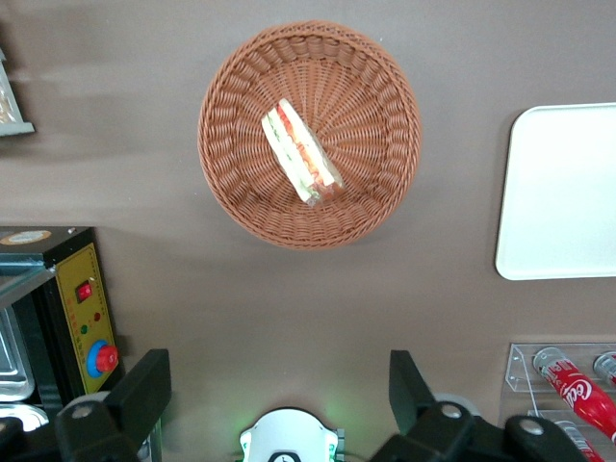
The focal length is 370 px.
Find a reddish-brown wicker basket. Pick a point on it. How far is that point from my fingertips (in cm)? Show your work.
Where the fingertips would meet: pixel (282, 355), depth ~ 16.3 cm
Reddish-brown wicker basket: pixel (231, 193), depth ~ 53.3 cm
Forward = object depth - fingertip depth = 53.3 - 16.3 = 37.0 cm
Right of the fingertips ~ -10.1 cm
Down from the fingertips ~ -11.2 cm
Total distance = sqrt(forward**2 + right**2 + down**2) = sqrt(37.0**2 + (-10.1)**2 + (-11.2)**2) = 40.0 cm
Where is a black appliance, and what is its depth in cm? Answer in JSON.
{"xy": [81, 309], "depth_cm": 55.5}
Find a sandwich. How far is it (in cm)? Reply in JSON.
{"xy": [301, 152], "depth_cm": 45.7}
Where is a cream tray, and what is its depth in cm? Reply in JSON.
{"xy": [563, 193], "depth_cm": 55.7}
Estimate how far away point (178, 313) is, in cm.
64.4
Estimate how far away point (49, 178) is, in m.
0.57
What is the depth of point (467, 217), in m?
0.58
